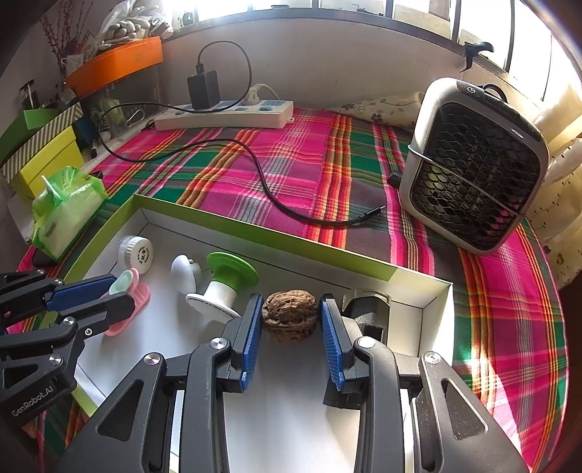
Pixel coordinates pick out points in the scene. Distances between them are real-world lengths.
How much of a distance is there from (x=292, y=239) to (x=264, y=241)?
19 millimetres

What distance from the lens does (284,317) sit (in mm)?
103

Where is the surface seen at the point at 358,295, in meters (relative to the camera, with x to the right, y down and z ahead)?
(0.039, 0.029, 0.121)

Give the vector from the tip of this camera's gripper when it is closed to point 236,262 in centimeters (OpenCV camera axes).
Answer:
(-2.9, -2.7, -1.3)

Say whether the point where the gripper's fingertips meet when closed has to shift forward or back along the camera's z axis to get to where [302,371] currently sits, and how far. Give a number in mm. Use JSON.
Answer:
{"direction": "back", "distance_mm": 21}

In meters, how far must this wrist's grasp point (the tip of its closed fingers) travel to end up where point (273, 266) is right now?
0.030

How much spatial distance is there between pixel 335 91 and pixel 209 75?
0.788 feet

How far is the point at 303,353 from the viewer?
11.5cm

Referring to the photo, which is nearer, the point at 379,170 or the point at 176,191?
the point at 176,191

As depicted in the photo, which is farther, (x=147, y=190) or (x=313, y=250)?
(x=147, y=190)

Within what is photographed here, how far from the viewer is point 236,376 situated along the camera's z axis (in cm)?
6.6

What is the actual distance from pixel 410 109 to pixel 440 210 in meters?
0.257

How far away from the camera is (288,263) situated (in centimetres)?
13.9

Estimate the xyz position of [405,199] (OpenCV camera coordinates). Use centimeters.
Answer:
(10.1, -3.9, 17.4)

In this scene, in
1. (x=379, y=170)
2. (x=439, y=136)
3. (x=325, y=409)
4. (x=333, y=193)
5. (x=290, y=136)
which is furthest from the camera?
(x=290, y=136)

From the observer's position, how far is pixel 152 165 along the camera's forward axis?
24.5 cm

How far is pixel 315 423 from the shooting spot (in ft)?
0.294

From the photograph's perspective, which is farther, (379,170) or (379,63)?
(379,63)

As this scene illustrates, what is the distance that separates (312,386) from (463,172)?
0.576 ft

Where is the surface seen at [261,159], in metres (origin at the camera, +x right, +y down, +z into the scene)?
(-0.031, -0.095, 0.238)

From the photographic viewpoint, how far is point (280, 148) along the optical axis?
0.257 m

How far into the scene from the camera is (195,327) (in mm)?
123

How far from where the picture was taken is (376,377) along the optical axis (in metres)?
0.059

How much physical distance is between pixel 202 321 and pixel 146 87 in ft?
1.876

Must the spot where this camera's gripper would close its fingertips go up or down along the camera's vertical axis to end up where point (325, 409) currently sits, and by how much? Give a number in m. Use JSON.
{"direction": "down", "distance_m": 0.052}

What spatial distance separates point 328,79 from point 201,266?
0.414 meters

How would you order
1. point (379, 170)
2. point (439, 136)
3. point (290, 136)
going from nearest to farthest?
point (439, 136) → point (379, 170) → point (290, 136)
